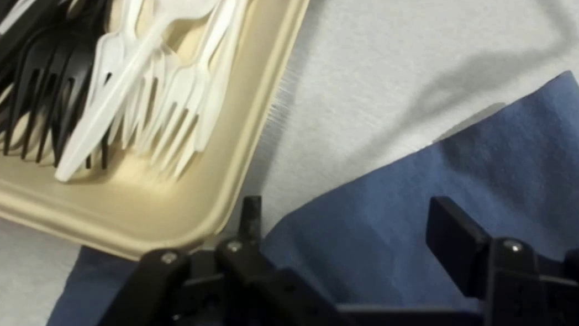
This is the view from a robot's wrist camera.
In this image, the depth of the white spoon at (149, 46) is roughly 179 millimetres.
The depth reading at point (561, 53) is 249 millimetres.
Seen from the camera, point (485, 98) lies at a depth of 231 millimetres.
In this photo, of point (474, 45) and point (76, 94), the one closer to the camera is point (76, 94).
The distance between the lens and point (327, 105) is 213 millimetres.
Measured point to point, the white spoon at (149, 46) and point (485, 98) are 179 millimetres apart.
